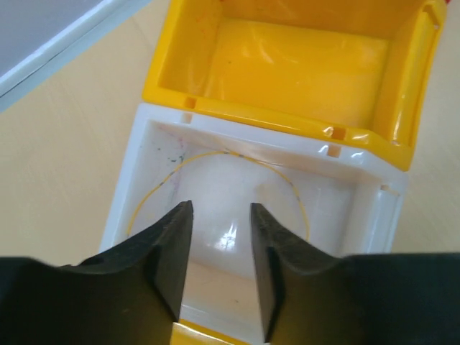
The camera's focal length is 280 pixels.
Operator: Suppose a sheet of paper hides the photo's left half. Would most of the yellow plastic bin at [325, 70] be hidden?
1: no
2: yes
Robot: 1
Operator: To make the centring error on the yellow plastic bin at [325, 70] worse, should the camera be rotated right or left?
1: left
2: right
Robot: 1
